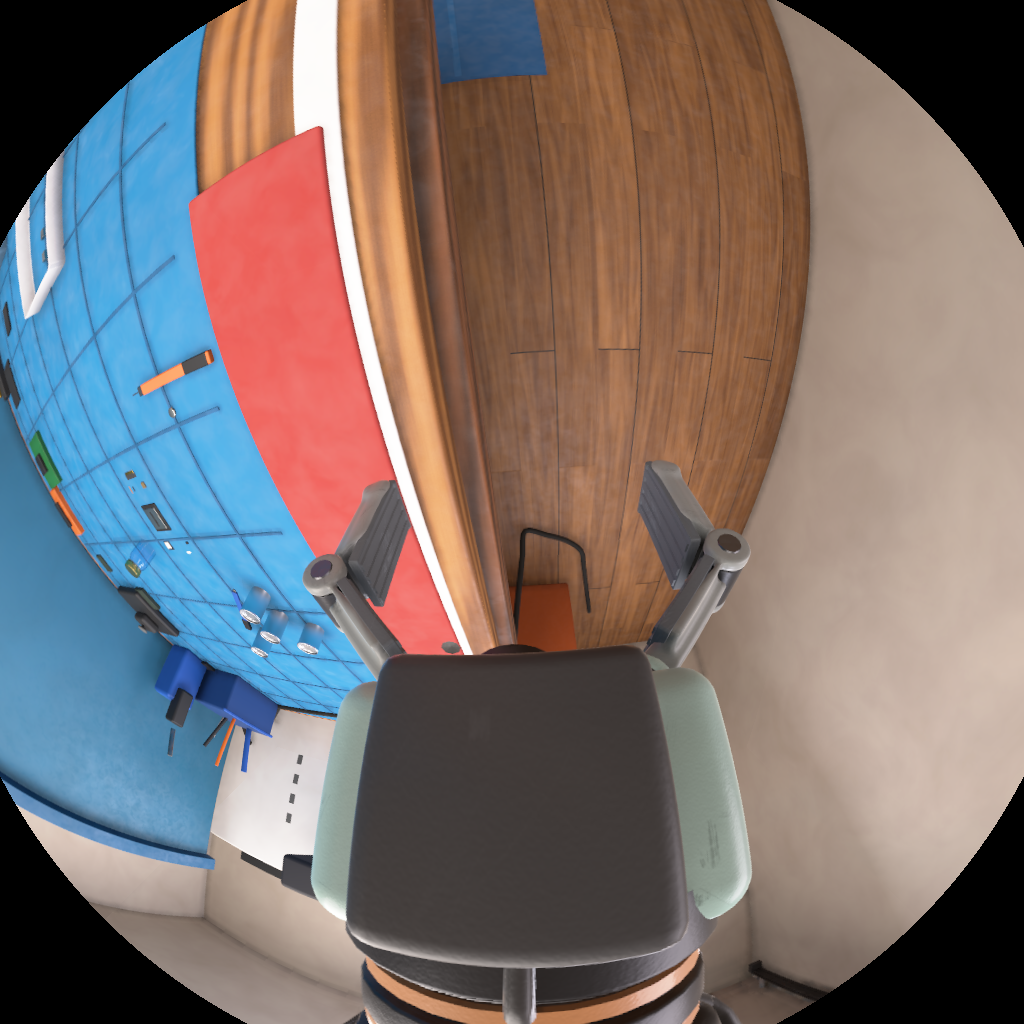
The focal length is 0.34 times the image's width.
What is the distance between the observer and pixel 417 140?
183 mm

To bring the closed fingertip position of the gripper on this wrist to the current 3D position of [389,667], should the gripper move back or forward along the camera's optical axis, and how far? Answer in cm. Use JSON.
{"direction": "back", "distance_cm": 10.1}

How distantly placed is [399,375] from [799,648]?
1641mm

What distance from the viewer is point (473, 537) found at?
495 millimetres

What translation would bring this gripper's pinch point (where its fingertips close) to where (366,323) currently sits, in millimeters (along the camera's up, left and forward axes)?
(161, 134, 125)

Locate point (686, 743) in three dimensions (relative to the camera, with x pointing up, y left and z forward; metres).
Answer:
(-0.036, -0.027, 0.041)

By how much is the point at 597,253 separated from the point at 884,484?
1.121m

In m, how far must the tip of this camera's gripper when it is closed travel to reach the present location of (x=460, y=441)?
0.287

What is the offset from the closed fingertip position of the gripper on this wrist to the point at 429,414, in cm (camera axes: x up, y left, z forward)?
(8.9, 8.6, 19.3)

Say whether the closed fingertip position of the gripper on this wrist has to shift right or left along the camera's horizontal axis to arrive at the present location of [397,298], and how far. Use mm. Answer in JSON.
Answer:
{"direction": "left", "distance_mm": 104}

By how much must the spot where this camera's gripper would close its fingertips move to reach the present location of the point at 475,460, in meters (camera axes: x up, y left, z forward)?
(0.056, 0.049, 0.286)

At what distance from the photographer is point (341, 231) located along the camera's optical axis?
20.2cm

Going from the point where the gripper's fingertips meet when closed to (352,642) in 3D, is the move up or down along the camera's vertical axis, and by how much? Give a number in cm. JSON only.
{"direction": "down", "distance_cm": 4.3}

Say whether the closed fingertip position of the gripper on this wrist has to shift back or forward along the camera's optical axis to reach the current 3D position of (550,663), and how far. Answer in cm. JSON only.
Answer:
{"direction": "back", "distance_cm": 10.2}

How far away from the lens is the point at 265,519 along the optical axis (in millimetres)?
409

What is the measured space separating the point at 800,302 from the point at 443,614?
151.6 centimetres

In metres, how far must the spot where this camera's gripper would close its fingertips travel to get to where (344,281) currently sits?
0.263

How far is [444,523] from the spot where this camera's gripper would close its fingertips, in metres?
0.299

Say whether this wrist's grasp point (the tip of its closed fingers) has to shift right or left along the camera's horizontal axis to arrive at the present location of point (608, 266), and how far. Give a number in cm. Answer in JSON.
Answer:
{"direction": "right", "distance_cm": 28.2}

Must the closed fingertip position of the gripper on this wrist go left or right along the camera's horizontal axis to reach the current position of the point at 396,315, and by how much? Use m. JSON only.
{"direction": "left", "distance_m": 0.107}
